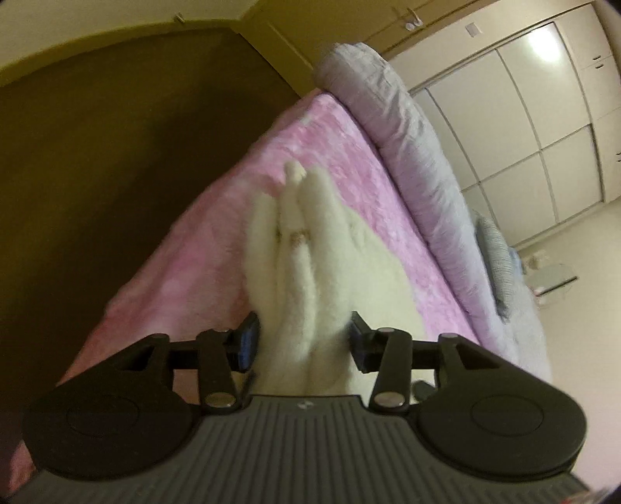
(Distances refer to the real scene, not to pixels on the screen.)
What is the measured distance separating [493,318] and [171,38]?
1945mm

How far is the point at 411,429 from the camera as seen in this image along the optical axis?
5.2 cm

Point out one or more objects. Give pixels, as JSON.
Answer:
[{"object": "fluffy cream-white knitted garment", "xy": [310, 271]}]

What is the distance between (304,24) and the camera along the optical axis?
4.930 ft

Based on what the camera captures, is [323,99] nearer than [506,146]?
Yes

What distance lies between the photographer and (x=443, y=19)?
1.247 meters

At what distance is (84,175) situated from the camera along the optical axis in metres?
0.632

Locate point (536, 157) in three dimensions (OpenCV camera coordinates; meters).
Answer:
(1.854, -0.744, 1.689)

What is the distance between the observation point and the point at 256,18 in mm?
1510

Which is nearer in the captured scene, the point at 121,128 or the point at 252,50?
the point at 121,128

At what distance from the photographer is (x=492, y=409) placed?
50 millimetres

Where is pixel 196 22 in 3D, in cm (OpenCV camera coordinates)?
(-60.7, -127.4, 115.8)

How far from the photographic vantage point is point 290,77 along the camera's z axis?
1.803 metres

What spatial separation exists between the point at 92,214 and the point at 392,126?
31.76 inches

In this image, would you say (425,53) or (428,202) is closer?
(428,202)

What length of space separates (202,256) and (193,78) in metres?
1.307

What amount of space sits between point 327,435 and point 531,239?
3026mm

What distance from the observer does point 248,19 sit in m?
1.521
